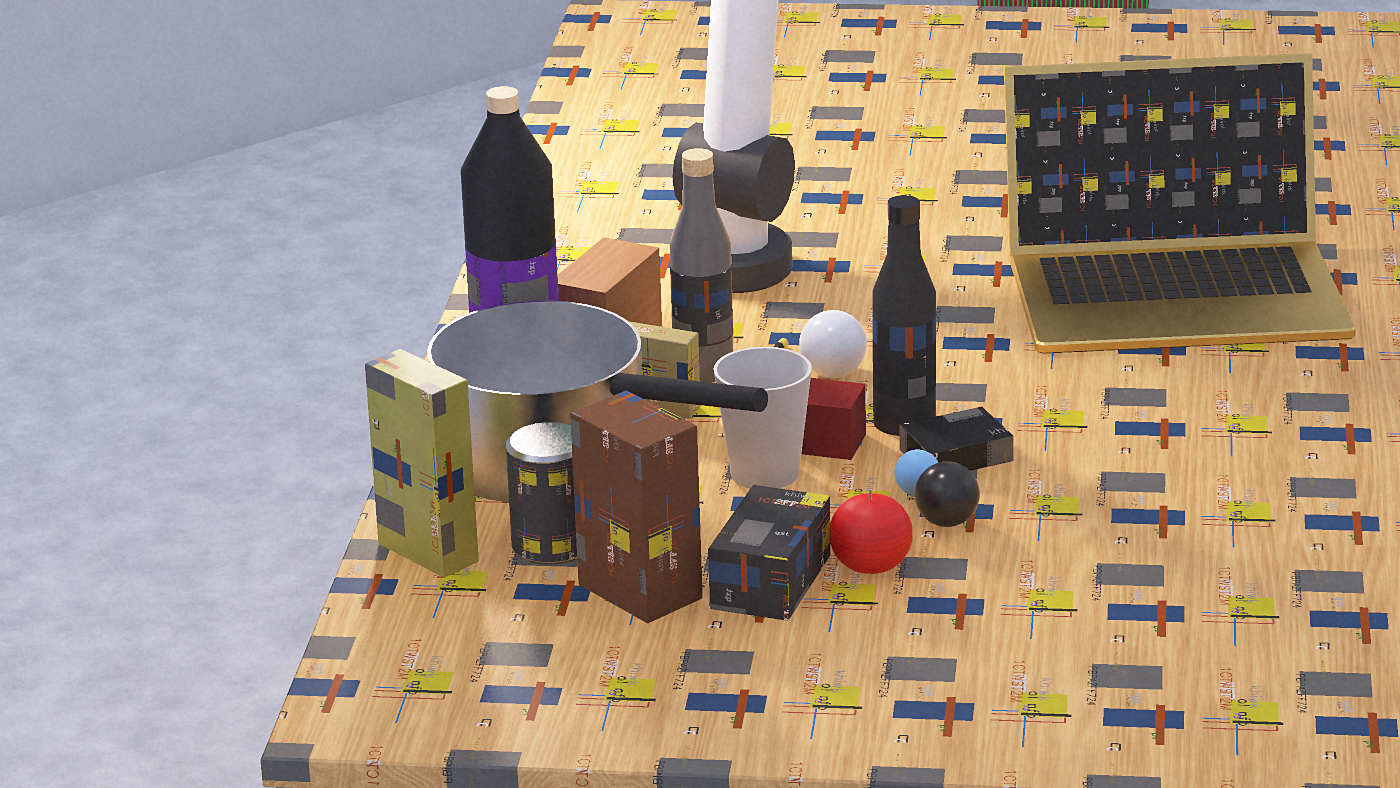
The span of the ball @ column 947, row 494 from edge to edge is 0.2 ft.
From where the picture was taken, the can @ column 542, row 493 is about 11.0 ft away.
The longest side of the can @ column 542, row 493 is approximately 0.4 ft.
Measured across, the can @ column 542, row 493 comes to 0.2 ft.
